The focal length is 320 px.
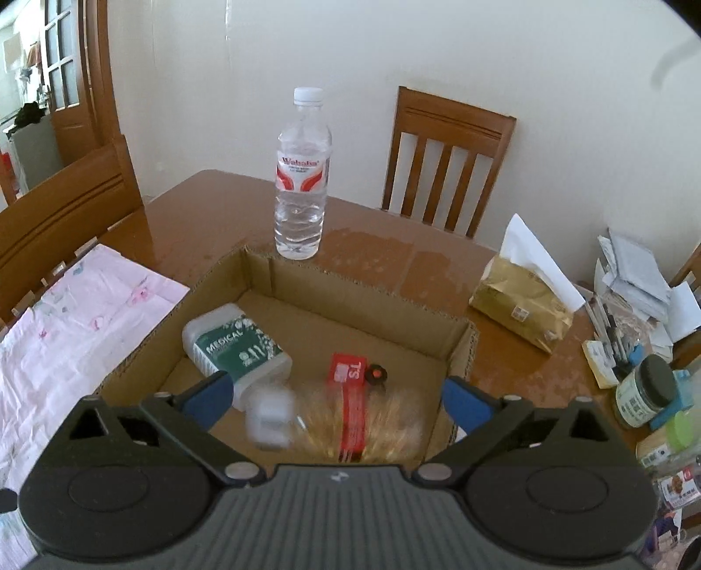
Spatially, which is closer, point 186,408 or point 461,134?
point 186,408

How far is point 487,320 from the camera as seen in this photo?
387mm

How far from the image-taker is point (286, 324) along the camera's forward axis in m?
0.342

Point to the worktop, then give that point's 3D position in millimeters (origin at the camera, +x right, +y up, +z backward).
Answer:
(210, 211), at (-218, 152, -511)

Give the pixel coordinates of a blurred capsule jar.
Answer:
(351, 417)

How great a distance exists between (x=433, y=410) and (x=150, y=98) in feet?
6.121

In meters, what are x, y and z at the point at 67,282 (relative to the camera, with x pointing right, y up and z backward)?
(-0.412, 0.027, -0.367)

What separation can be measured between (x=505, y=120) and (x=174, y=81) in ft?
4.731

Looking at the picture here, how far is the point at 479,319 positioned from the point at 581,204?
0.920m

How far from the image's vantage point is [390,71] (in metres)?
0.881

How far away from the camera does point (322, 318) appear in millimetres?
352

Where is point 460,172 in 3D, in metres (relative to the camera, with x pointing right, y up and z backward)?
(0.406, 0.429, -0.984)

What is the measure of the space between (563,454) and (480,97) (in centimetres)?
111.1

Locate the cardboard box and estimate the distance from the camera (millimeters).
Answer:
(373, 303), 312 millimeters

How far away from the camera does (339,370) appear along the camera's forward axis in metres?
0.274

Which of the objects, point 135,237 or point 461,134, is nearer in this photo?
point 135,237

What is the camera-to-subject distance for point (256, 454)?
24.0cm

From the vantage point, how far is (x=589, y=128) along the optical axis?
715 mm

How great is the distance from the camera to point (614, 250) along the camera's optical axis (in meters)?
0.773

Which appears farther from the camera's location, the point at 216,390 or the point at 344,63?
the point at 344,63
